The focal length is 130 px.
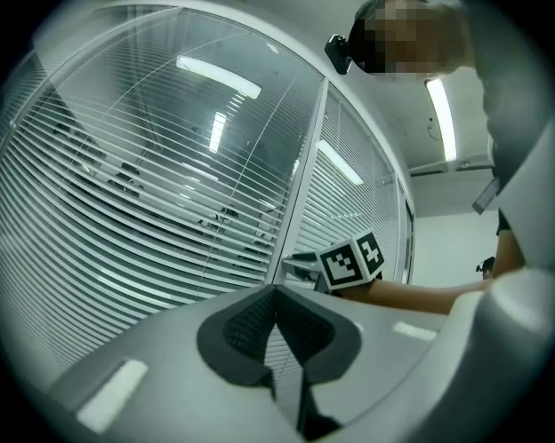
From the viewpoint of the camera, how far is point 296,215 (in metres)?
0.367

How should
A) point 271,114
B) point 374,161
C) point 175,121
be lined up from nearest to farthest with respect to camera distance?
point 175,121 → point 271,114 → point 374,161

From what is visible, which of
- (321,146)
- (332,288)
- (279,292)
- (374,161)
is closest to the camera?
(279,292)

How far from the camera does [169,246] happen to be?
0.226m

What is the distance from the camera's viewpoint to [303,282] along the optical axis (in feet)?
1.261

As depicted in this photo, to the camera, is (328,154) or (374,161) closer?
(328,154)

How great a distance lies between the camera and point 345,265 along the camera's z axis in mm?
170

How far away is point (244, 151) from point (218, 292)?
35.2 centimetres

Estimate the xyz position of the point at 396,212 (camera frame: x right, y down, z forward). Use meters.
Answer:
(1.050, -0.079, 0.959)

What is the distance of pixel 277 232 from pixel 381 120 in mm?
1967

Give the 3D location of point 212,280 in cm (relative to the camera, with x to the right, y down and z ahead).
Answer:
(-14.3, 13.0, 26.3)

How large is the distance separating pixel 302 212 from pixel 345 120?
746mm

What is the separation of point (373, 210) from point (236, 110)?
0.813m

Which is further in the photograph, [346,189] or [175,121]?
[346,189]

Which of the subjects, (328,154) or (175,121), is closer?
(175,121)

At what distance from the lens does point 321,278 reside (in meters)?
0.205

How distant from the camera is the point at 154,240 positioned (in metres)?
0.210

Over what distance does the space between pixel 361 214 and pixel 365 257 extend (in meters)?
0.537

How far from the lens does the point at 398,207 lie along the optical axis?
0.968 m

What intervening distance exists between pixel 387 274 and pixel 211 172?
114.0 cm

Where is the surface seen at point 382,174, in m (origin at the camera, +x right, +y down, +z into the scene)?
(0.845, -0.380, 0.883)

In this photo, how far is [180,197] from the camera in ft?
0.795

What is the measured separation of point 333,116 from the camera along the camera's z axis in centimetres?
59.0
